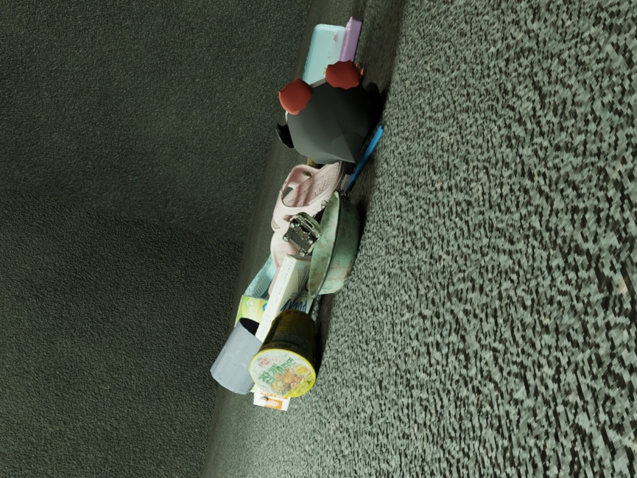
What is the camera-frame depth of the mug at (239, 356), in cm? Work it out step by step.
Edges: (257, 322), (226, 389)
Physical size parallel to the image plane ≈ 12.7 cm
Size in the image = √((257 - 226)² + (389 - 322)²) = 74 px
Focal length ≈ 680 px
Distance from the camera = focal length × physical size / size in the image = 680 × 12.7 / 74 = 116.7 cm
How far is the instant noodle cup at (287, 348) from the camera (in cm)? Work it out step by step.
Edges: (286, 310), (286, 398)
Physical size parallel to the image plane ≈ 13.4 cm
Size in the image = 398 - 310 = 88 px
Distance from the camera = focal length × physical size / size in the image = 680 × 13.4 / 88 = 103.5 cm
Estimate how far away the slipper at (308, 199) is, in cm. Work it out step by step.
Edges: (331, 163), (274, 232)
Physical size parallel to the image plane ≈ 15.3 cm
Size in the image = √((331 - 274)² + (232 - 163)²) = 89 px
Distance from the camera = focal length × physical size / size in the image = 680 × 15.3 / 89 = 116.9 cm
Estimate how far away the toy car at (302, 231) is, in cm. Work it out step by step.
Edges: (318, 221), (299, 253)
Physical size parallel to the image plane ≈ 5.5 cm
Size in the image = √((318 - 299)² + (253 - 221)²) = 37 px
Distance from the camera = focal length × physical size / size in the image = 680 × 5.5 / 37 = 101.1 cm
